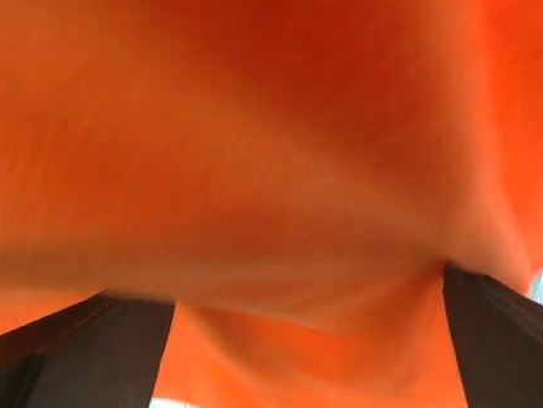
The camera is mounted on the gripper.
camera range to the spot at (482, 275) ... 0.123 m.
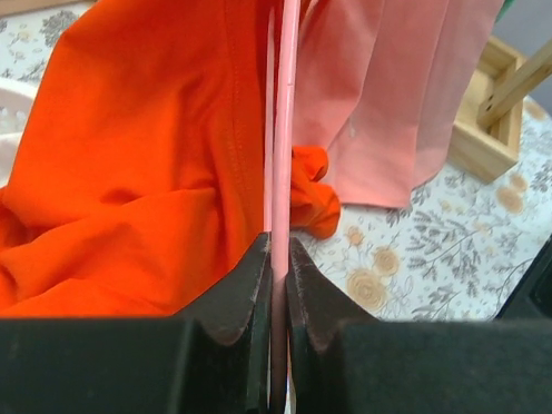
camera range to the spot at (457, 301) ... 0.436 m.
